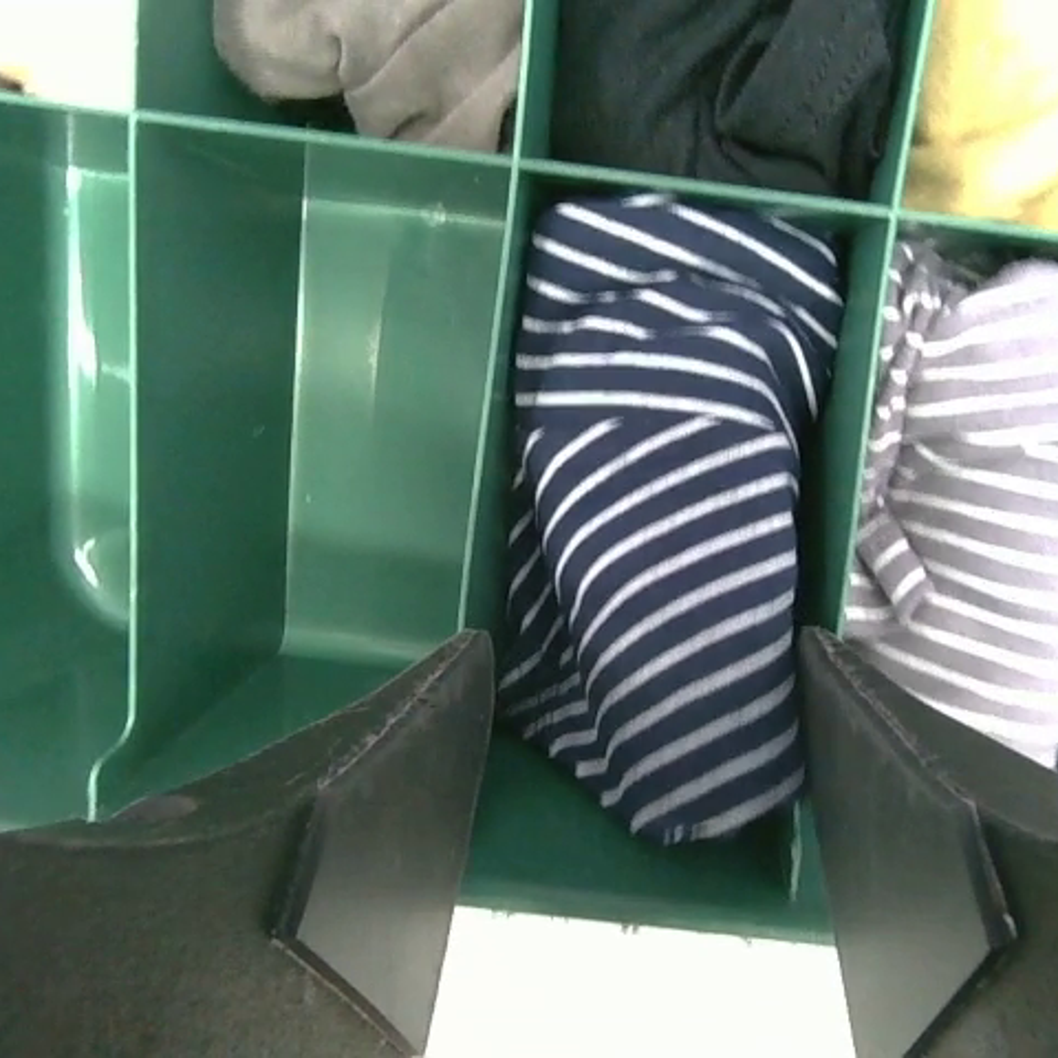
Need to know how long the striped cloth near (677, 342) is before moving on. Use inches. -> I'd put the striped cloth near (677, 342) at 4 inches.
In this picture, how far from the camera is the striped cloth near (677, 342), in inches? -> Looks like 6 inches.
